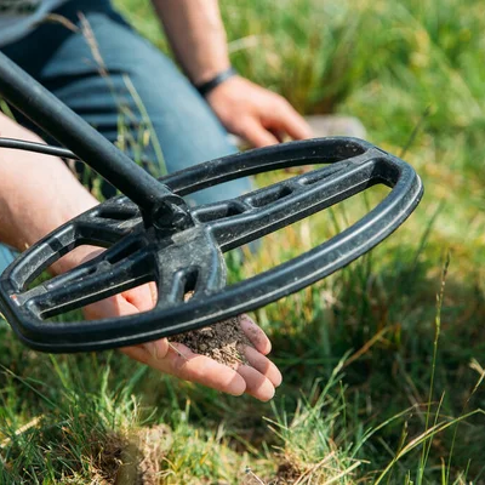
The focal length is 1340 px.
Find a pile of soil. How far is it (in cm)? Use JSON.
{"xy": [218, 342], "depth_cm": 100.5}
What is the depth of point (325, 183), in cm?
95.5
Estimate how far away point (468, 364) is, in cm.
128.4
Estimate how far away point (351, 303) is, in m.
1.274
